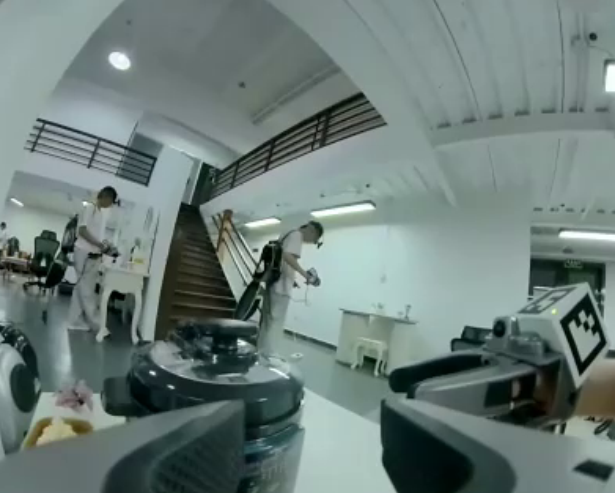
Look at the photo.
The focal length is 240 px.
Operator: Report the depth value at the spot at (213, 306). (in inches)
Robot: ~129.9 inches.
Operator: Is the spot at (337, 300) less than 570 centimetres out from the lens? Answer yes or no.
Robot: Yes.
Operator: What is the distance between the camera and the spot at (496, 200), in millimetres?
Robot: ~2630 millimetres.
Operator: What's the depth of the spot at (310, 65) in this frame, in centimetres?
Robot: ~446.3 centimetres.
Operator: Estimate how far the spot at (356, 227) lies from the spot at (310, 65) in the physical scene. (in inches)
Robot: ~140.7 inches.
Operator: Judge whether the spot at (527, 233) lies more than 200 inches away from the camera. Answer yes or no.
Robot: No.
